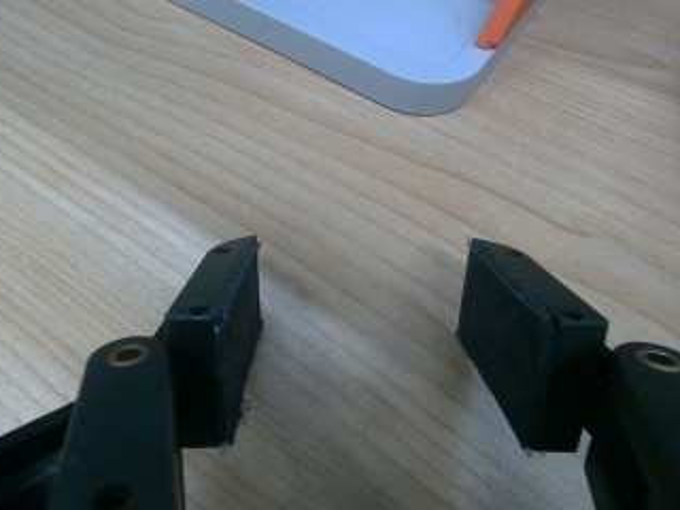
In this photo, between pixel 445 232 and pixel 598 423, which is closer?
pixel 598 423

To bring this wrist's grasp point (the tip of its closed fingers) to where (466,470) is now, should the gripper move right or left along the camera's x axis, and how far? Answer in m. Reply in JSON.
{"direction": "right", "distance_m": 0.024}

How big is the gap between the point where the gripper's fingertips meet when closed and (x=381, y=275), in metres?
0.011

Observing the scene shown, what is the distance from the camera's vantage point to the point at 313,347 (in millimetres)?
109

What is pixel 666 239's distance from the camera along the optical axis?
0.137 meters

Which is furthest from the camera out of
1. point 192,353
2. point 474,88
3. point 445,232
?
point 474,88

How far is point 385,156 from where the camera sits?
0.465 ft

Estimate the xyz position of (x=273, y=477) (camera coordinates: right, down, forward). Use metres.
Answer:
(-0.014, 0.046, 0.094)

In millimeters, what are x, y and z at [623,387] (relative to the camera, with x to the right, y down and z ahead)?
(37, 17, 62)

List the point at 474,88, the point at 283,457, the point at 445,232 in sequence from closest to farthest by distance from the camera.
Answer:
1. the point at 283,457
2. the point at 445,232
3. the point at 474,88

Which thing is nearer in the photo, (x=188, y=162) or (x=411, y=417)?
(x=411, y=417)

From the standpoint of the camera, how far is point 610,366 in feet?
0.220

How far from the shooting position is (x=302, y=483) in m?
0.094

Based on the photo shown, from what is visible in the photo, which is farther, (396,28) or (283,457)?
(396,28)

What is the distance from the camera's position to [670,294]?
0.419 ft

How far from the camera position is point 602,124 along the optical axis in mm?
159

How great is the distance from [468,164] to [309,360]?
7.9 centimetres

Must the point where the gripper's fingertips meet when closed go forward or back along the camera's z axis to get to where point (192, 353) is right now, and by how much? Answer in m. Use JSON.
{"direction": "back", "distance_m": 0.045}

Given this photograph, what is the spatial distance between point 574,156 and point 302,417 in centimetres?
11.7

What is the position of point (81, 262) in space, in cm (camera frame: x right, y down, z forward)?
(-6.6, 0.2, 11.4)

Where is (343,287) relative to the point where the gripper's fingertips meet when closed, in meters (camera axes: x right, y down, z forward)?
(-0.002, 0.002, 0.005)

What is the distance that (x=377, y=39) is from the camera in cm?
15.7

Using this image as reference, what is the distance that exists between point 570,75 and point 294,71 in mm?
100

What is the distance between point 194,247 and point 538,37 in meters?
0.154

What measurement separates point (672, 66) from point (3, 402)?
0.784ft

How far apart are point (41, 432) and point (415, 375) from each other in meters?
0.075

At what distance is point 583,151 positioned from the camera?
152mm
